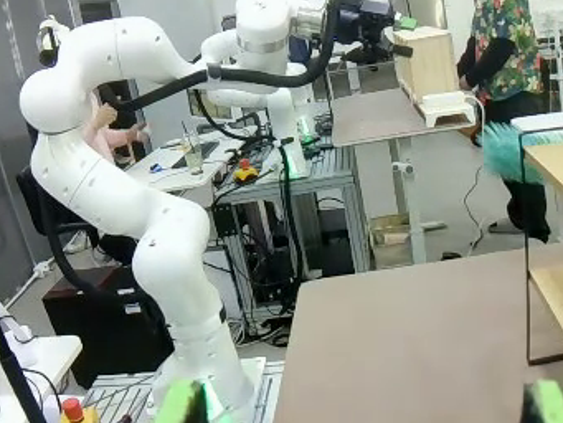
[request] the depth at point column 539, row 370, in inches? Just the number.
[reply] 30.8
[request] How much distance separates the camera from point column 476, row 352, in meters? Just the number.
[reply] 0.880
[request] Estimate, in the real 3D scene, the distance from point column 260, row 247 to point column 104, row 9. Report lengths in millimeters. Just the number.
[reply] 3377
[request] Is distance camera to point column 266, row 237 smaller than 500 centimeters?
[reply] yes
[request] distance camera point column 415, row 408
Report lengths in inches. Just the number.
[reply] 31.8
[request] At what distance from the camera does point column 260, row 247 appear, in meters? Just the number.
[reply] 2.800
